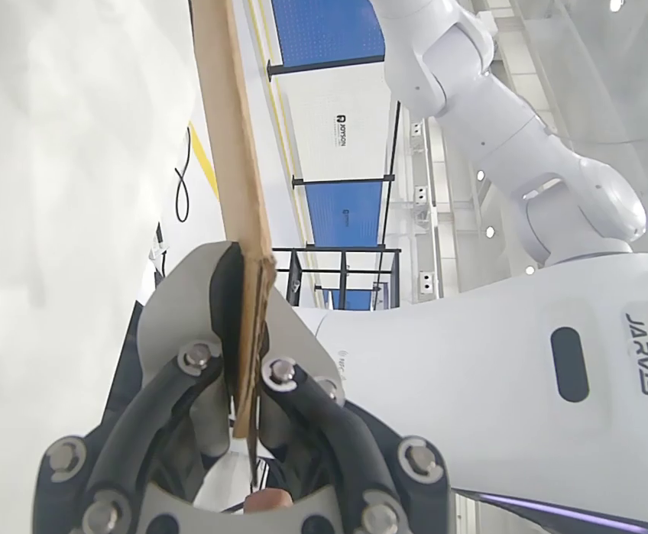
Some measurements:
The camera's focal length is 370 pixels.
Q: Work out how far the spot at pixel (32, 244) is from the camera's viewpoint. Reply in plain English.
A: Approximately 24.7 centimeters.
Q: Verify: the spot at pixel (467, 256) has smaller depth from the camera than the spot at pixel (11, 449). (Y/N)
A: N
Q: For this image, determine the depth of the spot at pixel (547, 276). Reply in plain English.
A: Its depth is about 44.3 centimeters.
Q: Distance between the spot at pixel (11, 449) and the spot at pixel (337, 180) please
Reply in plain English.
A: I'd say 420.8 centimeters.
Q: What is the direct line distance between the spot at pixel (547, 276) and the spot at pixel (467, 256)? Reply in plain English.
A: It's about 543.8 centimeters.
